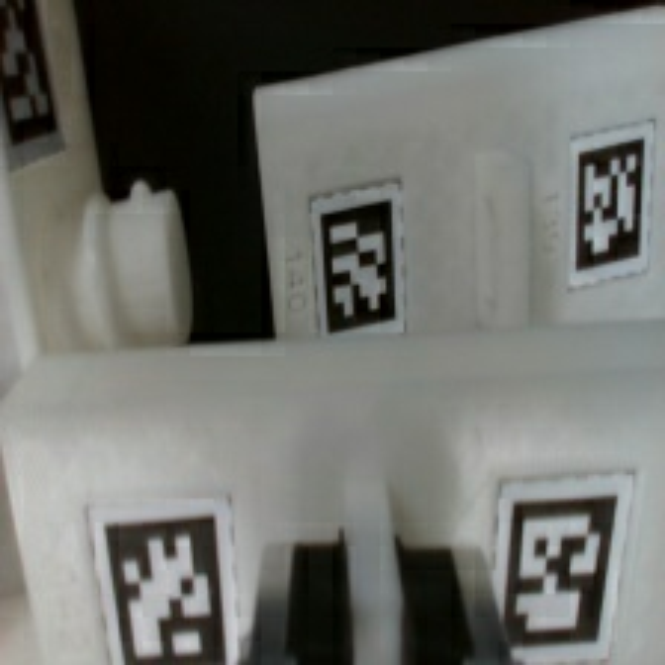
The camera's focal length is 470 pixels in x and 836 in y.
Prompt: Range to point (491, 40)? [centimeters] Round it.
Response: 13 centimeters

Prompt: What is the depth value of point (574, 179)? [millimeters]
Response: 133 millimeters

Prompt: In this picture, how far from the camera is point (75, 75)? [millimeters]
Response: 123 millimeters

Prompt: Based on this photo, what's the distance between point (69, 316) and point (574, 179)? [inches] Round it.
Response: 5 inches

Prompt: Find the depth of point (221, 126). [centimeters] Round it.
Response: 13 centimeters

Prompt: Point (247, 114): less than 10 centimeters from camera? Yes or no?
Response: no

